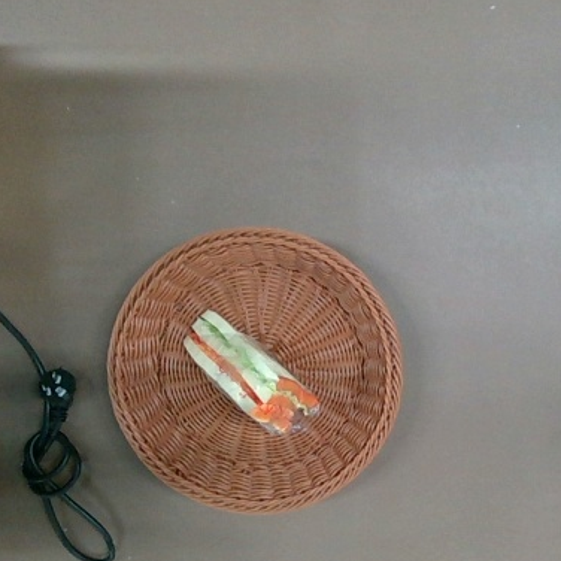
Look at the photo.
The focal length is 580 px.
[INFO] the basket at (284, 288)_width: 29.1 centimetres
